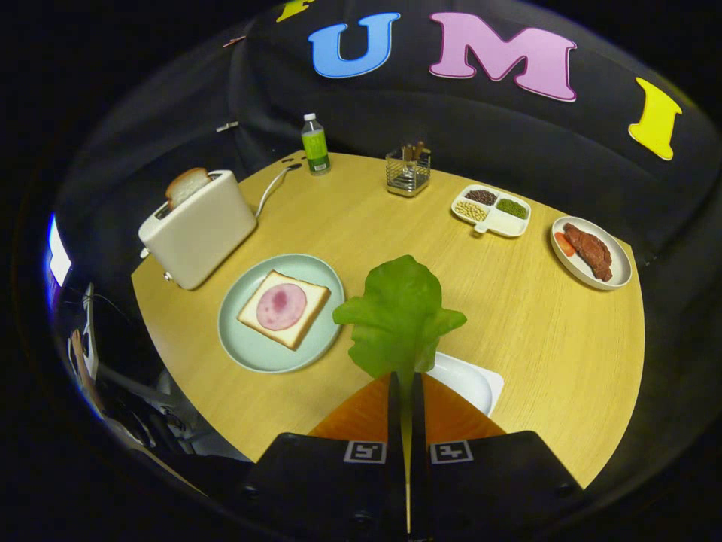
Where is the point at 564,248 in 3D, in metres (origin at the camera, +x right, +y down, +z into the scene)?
(0.357, -0.052, 0.329)

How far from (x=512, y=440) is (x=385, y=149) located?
2.701ft

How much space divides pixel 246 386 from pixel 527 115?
806 millimetres

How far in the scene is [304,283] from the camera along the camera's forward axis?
35.8 centimetres

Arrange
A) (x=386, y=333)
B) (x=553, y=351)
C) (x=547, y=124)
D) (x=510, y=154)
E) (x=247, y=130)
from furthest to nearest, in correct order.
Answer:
(x=247, y=130) > (x=510, y=154) > (x=547, y=124) > (x=553, y=351) > (x=386, y=333)

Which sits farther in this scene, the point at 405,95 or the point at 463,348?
the point at 405,95

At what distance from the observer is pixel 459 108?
45.2cm

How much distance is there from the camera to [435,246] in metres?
0.411

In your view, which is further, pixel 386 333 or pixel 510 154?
pixel 510 154

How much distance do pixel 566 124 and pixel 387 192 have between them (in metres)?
0.484

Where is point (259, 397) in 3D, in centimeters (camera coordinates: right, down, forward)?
(-14.9, 19.2, 27.6)

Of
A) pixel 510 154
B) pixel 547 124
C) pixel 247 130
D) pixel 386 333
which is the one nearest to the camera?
pixel 386 333

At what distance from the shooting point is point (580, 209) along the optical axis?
0.441 m

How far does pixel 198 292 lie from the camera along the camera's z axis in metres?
0.440

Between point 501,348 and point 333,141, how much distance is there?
88.6cm

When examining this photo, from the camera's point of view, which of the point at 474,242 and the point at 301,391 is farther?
the point at 474,242

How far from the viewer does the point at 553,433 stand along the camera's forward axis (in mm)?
158

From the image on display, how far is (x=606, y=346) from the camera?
0.206 m

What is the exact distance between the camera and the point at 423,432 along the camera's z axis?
78 mm

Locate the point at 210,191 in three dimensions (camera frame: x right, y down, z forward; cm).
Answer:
(-28.9, -16.7, 37.4)

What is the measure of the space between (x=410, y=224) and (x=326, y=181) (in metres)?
0.322

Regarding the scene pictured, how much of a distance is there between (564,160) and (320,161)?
2.126 ft

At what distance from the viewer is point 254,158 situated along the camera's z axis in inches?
39.83
